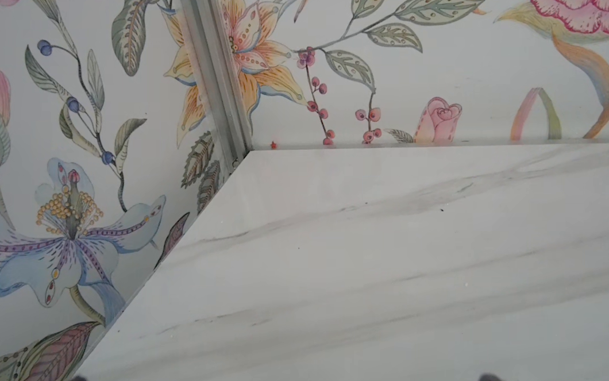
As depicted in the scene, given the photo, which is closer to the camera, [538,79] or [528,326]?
[528,326]

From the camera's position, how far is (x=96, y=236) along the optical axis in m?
0.365

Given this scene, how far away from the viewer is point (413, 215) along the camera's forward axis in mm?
362

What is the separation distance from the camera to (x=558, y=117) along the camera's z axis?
0.452 m

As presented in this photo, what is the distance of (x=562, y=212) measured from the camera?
0.331 meters

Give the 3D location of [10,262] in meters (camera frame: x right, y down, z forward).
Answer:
(-0.228, 0.052, 0.289)

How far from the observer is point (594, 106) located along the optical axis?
437 millimetres

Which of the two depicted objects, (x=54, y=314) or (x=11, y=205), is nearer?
(x=11, y=205)

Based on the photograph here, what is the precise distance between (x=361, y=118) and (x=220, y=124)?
200 mm

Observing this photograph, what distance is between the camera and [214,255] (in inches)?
14.23

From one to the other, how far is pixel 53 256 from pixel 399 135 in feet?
1.341

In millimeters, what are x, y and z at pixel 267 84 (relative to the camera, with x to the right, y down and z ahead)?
(-53, -138, 531)

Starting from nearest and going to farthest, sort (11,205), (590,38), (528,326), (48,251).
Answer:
(528,326) < (11,205) < (48,251) < (590,38)

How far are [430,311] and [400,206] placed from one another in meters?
0.121

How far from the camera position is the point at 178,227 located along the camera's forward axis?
0.481 m

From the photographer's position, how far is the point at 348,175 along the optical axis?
17.33 inches

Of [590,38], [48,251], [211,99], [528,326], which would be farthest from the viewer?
[211,99]

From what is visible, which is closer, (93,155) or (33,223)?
(33,223)

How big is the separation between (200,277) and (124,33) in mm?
247

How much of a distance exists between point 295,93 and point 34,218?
0.336m

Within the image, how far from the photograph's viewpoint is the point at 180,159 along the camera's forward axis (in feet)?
1.565

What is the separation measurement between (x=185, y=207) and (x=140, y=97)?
144 millimetres

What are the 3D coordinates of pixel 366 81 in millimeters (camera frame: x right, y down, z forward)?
(78, -130, 494)
